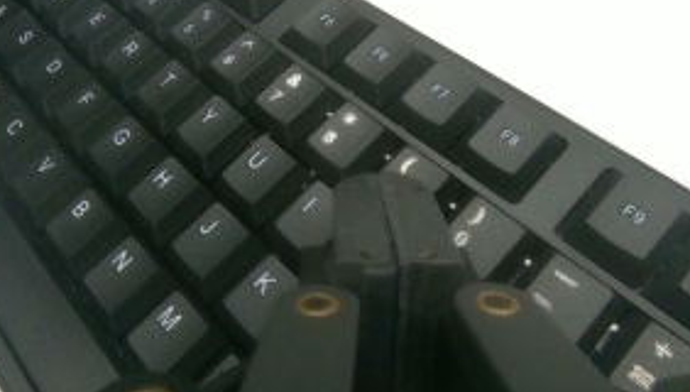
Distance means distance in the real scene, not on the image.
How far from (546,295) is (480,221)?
0.018 metres

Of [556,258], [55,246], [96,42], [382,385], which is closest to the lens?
[382,385]

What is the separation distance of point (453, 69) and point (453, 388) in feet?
0.251

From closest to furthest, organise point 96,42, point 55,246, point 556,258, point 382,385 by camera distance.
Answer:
point 382,385 → point 556,258 → point 55,246 → point 96,42

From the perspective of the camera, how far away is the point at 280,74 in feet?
0.450

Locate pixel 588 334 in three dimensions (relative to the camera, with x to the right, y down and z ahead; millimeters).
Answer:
(43, 24, 95)

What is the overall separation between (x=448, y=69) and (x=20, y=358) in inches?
4.54

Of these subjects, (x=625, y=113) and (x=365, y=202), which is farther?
(x=625, y=113)

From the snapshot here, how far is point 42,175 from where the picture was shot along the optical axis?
0.433 feet

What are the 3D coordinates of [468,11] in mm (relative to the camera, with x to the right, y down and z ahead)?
(38, -57, 163)

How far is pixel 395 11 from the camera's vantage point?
0.167 m

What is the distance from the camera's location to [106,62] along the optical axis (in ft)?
0.476

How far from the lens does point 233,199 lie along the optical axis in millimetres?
122

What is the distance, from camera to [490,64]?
153 mm

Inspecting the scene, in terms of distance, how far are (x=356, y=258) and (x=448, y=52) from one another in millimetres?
75

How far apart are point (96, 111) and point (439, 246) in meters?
0.104

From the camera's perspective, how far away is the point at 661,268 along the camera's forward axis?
0.099 meters

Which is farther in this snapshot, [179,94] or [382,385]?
[179,94]

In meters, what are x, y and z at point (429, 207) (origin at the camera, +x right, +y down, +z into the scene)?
(0.014, 0.002, 0.089)

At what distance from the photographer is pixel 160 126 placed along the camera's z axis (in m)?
0.134

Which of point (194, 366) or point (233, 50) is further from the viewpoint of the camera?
point (233, 50)

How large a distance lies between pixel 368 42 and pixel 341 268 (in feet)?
0.248

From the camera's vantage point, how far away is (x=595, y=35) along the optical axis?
0.499 feet
